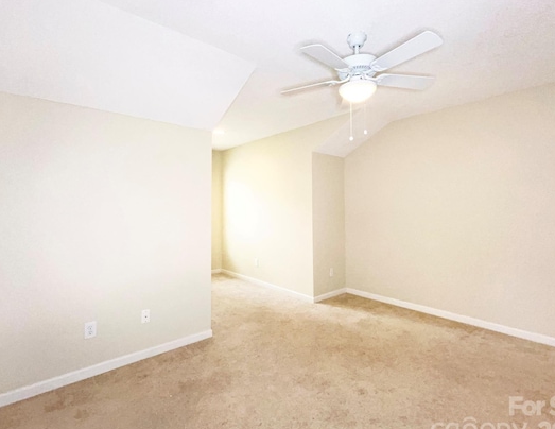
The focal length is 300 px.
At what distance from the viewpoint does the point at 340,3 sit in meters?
1.65

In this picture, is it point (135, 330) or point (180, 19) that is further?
point (135, 330)

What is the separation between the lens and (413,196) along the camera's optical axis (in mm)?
3893

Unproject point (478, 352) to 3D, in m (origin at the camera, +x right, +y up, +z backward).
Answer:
(1.85, -1.25, -2.82)

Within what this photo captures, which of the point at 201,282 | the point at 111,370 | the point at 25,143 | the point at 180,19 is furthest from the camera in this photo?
the point at 201,282

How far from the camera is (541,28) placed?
192 cm

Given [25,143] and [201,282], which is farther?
[201,282]

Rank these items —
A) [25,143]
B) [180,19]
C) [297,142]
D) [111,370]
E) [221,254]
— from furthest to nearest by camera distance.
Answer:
[221,254], [297,142], [111,370], [25,143], [180,19]

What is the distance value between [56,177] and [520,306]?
14.5 feet

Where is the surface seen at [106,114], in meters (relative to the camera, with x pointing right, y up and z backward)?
(-1.45, 0.86, -2.49)

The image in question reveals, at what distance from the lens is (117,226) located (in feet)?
8.51

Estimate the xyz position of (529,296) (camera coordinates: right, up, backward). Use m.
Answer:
(2.53, -0.82, -3.04)

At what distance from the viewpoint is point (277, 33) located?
1936 mm

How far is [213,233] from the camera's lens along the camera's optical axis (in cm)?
594

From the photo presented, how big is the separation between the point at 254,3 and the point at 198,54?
0.71 metres

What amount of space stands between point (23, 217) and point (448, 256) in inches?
164

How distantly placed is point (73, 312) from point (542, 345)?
165 inches

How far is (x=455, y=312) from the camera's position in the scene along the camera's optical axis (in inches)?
140

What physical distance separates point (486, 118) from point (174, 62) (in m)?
3.27

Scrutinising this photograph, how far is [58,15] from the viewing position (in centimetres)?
168

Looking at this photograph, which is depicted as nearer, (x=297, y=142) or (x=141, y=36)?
(x=141, y=36)

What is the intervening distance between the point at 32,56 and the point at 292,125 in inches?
117

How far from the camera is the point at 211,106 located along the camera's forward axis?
279 cm
